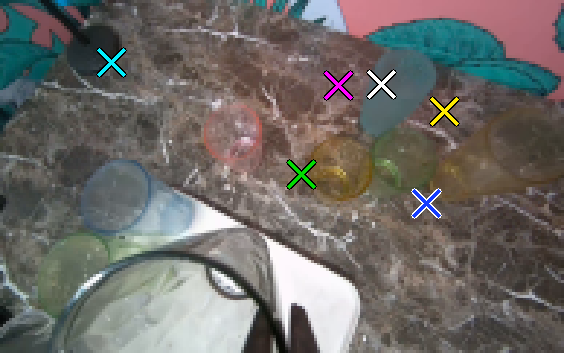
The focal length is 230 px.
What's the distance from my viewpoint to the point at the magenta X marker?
about 17.8 in

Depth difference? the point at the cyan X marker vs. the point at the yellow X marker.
about 3.0 in

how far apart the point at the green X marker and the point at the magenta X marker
about 7.2 in

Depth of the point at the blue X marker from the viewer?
about 14.8 in

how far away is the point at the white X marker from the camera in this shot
about 12.5 in

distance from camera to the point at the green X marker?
about 15.9 in

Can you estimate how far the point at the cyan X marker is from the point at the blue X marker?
about 26.6 in

